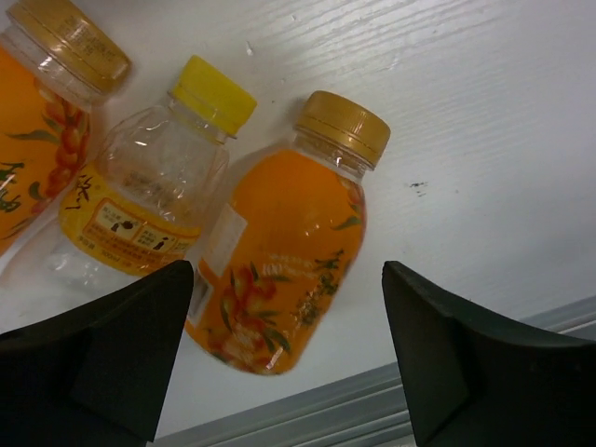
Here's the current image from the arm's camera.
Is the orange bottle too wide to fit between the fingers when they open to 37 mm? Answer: yes
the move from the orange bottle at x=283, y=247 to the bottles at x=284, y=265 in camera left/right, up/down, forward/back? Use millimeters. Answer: right 0, down 7, forward 1
